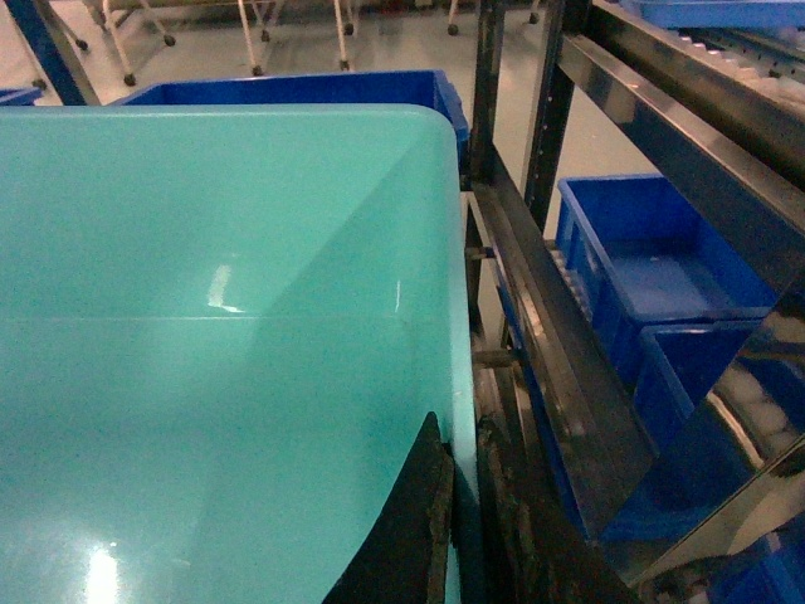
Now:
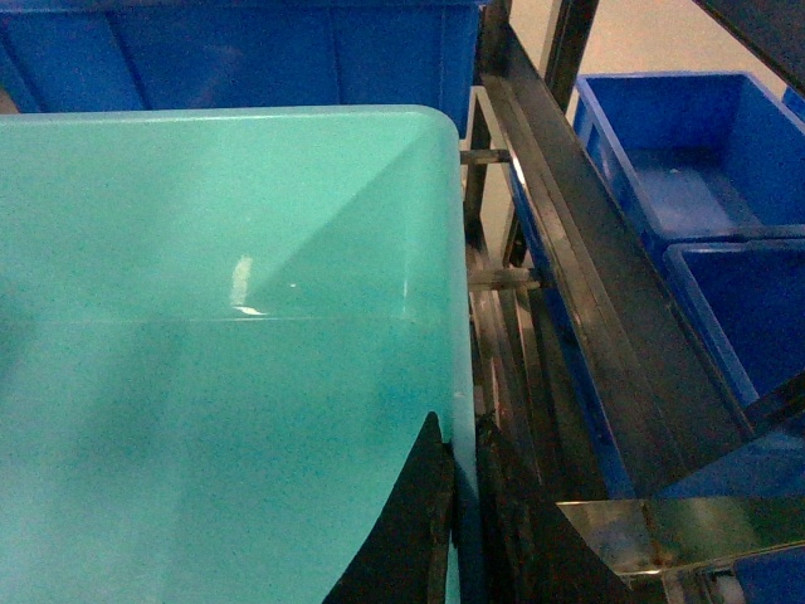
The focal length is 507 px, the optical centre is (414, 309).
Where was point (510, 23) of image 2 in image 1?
[493, 142]
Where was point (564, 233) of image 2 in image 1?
[538, 319]
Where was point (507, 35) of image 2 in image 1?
[492, 152]
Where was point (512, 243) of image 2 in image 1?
[507, 330]
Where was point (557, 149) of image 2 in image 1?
[533, 247]
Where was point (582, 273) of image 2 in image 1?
[552, 353]
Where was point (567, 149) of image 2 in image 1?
[541, 248]
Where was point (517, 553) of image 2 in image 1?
on the gripper
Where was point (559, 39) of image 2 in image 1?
[537, 153]
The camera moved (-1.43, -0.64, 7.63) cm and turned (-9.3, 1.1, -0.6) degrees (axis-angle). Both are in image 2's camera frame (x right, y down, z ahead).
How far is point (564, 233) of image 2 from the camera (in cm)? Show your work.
Same point in image 1: (538, 319)
Lens distortion: small
Without the rotation = (538, 319) rotated by (9.3, -1.1, 0.6) degrees = (529, 238)
Shift in x = 529 - 564 = -35 px
Pixels from centre = 529 - 414 = 115 px
Depth = (focal length · move right - pixels from centre · move ahead) / shift = (507 · (-1.43) - 115 · 7.63) / (-35) = (-725.01 - 877.45) / (-35) = -1602.46 / (-35) = 45.8 cm
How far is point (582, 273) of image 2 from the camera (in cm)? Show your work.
Same point in image 1: (552, 353)
Lens distortion: small
Without the rotation = (552, 353) rotated by (9.3, -1.1, 0.6) degrees = (541, 272)
Shift in x = 541 - 582 = -41 px
Pixels from centre = 541 - 414 = 127 px
Depth = (focal length · move right - pixels from centre · move ahead) / shift = (507 · (-1.43) - 127 · 7.63) / (-41) = (-725.01 - 969.01) / (-41) = -1694.02 / (-41) = 41.3 cm
